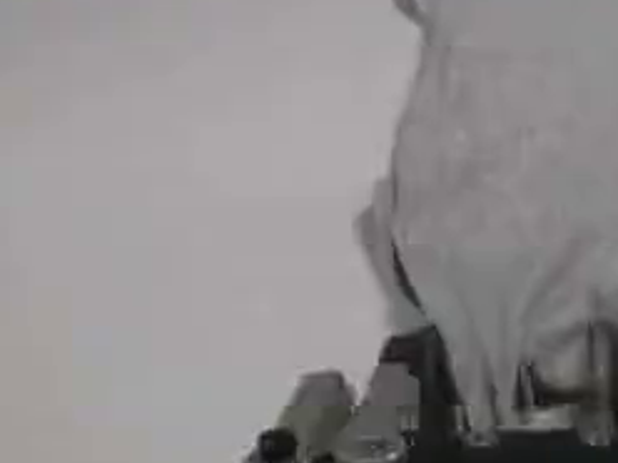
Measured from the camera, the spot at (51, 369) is 23.8 centimetres away.
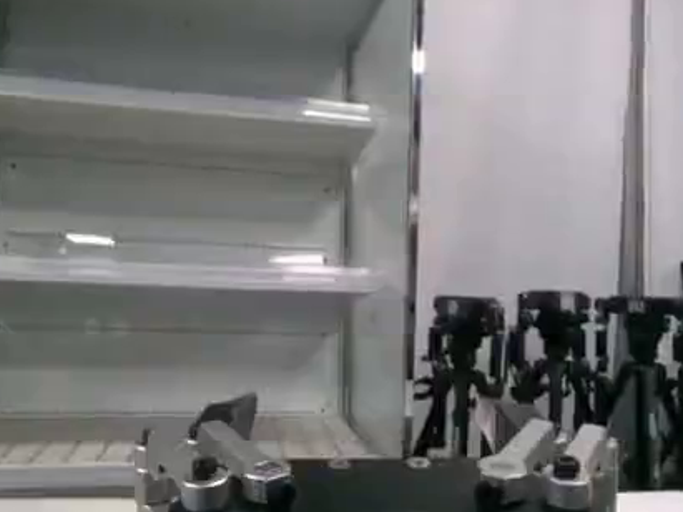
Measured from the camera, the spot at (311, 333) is 145.2 centimetres away.
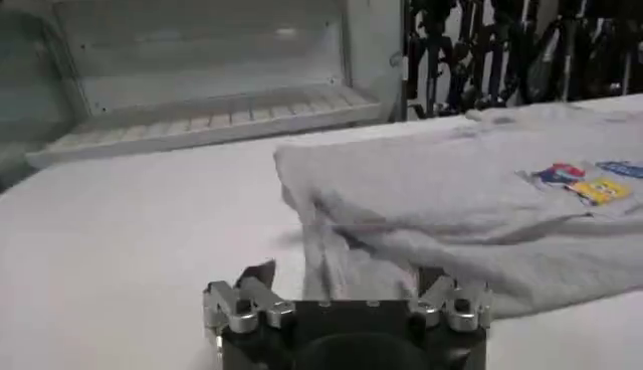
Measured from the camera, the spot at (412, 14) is 111.6 centimetres away.
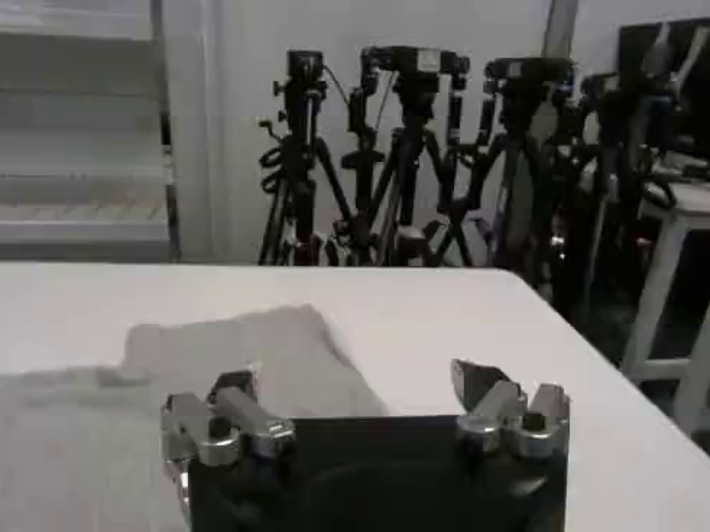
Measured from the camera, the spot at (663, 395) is 141.9 centimetres away.
